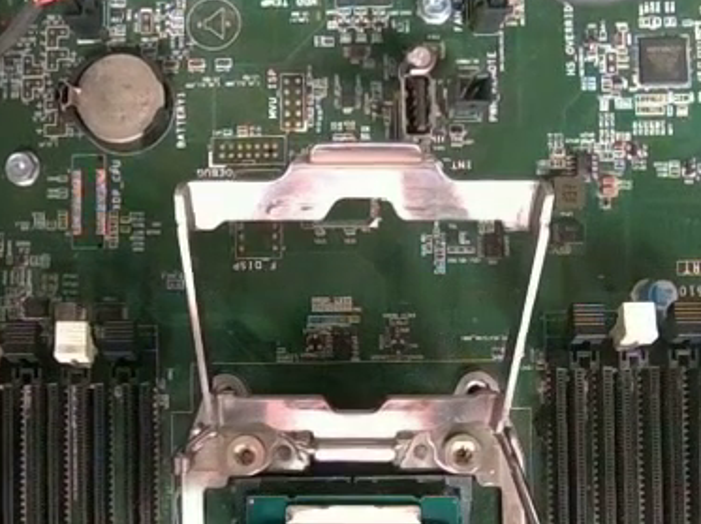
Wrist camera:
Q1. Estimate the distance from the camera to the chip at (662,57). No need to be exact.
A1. 17 cm.

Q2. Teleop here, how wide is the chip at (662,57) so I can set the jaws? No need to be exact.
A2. 1 cm.

